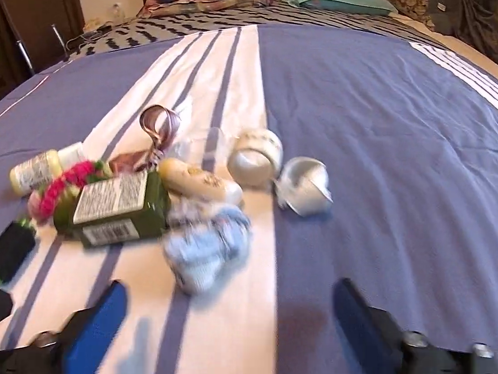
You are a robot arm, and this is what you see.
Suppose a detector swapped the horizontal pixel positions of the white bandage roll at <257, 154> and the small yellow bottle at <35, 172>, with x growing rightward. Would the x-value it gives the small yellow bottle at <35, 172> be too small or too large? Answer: too large
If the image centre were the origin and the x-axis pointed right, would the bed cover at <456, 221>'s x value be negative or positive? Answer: positive
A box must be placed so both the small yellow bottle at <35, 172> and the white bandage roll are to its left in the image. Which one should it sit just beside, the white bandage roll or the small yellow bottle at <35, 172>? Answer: the white bandage roll
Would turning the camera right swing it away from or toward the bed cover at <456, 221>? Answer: toward
